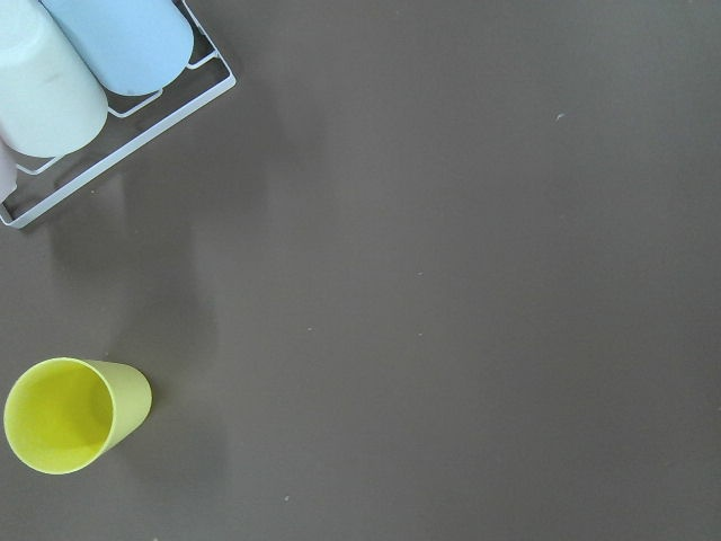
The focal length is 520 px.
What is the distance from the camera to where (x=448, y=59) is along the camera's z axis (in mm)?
478

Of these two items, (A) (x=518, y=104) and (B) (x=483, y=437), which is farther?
(A) (x=518, y=104)

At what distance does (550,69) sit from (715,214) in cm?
19.4

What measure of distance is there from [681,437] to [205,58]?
51.2 cm

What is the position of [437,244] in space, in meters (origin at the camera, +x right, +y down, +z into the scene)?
(0.067, -0.025, 0.456)

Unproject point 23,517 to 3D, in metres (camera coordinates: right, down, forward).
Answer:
(-0.271, 0.197, 0.416)

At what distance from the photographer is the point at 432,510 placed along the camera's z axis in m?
0.427

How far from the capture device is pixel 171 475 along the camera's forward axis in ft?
1.392

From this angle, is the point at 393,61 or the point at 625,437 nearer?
the point at 625,437

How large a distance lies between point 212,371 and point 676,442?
38.7 cm

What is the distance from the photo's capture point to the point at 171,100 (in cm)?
45.5

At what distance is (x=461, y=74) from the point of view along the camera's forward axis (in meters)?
0.477

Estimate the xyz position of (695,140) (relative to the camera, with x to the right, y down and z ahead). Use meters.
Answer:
(0.300, -0.119, 0.467)

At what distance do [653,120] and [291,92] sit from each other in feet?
1.076

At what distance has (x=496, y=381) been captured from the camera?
1.444 ft

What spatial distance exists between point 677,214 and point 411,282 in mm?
240

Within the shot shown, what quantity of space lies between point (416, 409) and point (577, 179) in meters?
0.247

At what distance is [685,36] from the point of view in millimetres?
481

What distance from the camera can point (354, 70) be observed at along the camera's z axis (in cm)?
47.5

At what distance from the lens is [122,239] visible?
0.450 m
